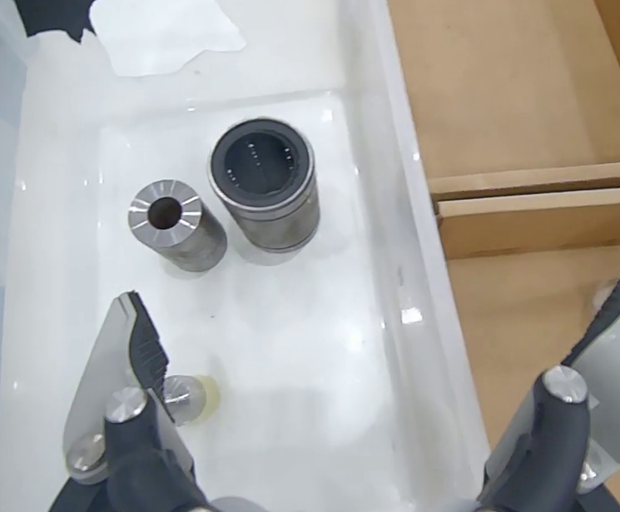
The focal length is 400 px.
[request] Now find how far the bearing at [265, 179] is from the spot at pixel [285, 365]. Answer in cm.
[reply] I get 11.0cm.
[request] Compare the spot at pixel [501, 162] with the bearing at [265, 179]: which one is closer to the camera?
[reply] The bearing at [265, 179], it seems.
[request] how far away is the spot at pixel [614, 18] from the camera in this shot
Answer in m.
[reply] Roughly 0.275m.
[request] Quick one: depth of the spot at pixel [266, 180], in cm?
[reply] Close to 22.5cm.
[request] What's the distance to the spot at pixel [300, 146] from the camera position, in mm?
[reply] That's 202mm.
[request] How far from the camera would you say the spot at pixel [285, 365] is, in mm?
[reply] The camera is 243mm from the spot at pixel [285, 365].
